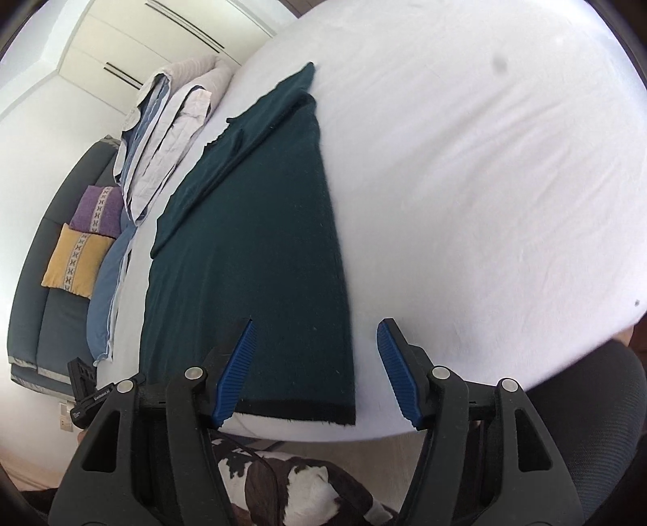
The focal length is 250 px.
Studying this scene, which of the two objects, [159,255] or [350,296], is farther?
[159,255]

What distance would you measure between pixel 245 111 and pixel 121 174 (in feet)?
2.844

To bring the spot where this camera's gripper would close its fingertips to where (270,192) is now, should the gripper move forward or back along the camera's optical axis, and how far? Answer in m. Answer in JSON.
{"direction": "forward", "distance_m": 0.101}

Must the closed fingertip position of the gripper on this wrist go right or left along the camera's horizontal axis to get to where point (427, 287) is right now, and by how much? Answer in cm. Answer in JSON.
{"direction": "right", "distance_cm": 5.4}

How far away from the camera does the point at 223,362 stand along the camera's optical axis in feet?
0.256

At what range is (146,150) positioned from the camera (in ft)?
2.479

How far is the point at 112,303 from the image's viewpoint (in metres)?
0.781

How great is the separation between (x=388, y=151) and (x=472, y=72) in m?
0.098

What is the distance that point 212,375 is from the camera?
7.2cm

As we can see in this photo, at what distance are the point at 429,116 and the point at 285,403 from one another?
206 millimetres

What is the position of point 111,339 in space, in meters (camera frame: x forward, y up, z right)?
(0.709, -0.315, -0.826)

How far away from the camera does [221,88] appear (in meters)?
0.759

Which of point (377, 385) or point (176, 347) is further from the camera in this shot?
point (176, 347)

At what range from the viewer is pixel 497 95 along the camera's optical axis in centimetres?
9.9

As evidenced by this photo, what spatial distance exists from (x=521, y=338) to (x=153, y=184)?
3.557 feet

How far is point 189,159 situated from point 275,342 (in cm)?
69.0

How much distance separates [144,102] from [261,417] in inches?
43.73

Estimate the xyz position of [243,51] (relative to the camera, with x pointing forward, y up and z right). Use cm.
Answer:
(150.8, 177.6, -63.2)

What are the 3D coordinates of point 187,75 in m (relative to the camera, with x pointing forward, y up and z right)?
(0.679, 0.727, -0.512)

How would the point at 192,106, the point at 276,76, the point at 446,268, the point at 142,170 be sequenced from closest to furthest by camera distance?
1. the point at 446,268
2. the point at 276,76
3. the point at 192,106
4. the point at 142,170

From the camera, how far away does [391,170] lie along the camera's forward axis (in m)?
0.146

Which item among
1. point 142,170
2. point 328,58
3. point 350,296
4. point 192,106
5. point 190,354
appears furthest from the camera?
point 142,170

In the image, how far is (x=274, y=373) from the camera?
0.500 ft

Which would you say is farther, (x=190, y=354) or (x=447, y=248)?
(x=190, y=354)

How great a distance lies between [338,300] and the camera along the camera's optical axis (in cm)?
14.5

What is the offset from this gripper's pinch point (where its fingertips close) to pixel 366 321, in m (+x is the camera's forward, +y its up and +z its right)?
(0.002, 0.004, 0.025)

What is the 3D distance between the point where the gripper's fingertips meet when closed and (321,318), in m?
0.019
